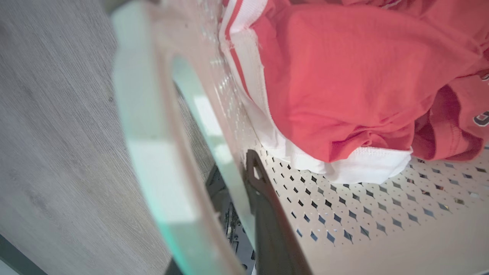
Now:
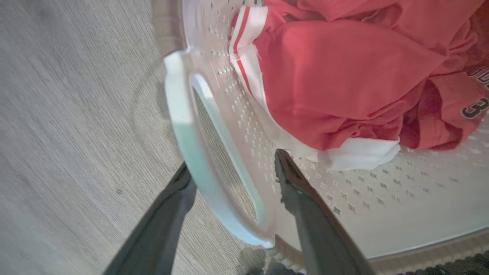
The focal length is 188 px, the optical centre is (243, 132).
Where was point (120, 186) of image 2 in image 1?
[112, 95]
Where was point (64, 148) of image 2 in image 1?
[68, 60]
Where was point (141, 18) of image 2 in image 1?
out of view
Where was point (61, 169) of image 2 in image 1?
[63, 79]
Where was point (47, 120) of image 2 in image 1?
[56, 35]
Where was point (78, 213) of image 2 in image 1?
[73, 123]
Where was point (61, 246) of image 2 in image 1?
[51, 159]
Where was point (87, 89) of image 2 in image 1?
[94, 10]
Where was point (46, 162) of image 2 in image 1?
[50, 73]
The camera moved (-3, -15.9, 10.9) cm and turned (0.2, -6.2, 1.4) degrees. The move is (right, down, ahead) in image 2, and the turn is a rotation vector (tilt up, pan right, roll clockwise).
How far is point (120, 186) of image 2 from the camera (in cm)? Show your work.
Match in image 1: (112, 95)
Lens distortion: small
Corrected for the turn = (112, 95) rotated by (-0.2, 6.2, -1.4) degrees = (139, 101)
Shift in y = 101 − 186 = -85 px
Pixels from centre = 101 − 132 = -31 px
Depth = (focal length × move down − pixels from centre × move ahead) ÷ shift = (188 × (-15.9) − (-31) × 10.9) ÷ (-85) = (-2989.2 − (-337.9)) ÷ (-85) = -2651.3 ÷ (-85) = 31.2 cm
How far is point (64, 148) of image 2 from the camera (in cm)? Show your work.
Match in image 1: (68, 60)
Lens distortion: too large to triangulate
Depth ≈ 28.2 cm
